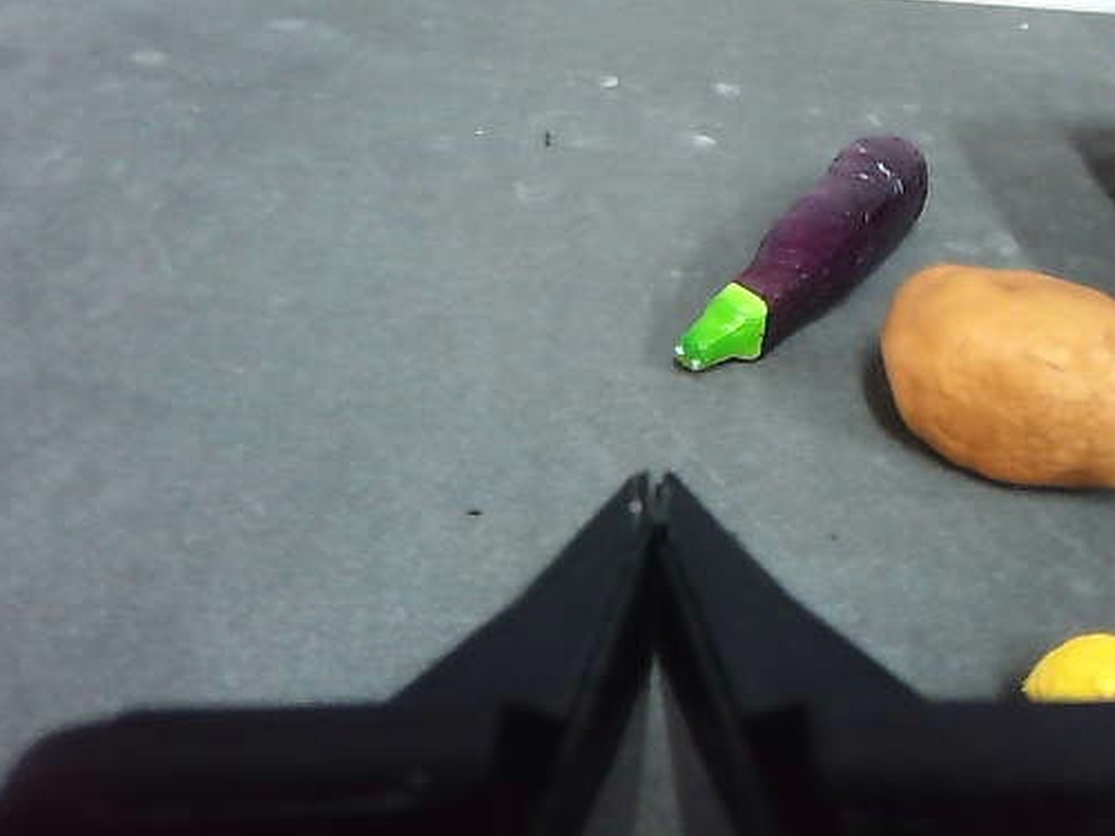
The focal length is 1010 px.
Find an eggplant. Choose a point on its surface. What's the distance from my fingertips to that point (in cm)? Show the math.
Where the fingertips would meet: at (651, 507), depth ≈ 13.3 cm
Eggplant: at (850, 221), depth ≈ 37.1 cm
Forward = object depth - fingertip depth = 37.1 - 13.3 = 23.8 cm
Right of the fingertips ≈ 7.3 cm
Down from the fingertips ≈ -5.7 cm
Total distance = √(forward² + right² + down²) = √(23.8² + 7.3² + (-5.7)²) = 25.5 cm
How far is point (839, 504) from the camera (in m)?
0.296
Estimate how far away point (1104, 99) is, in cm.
59.4
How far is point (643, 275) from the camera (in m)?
0.391
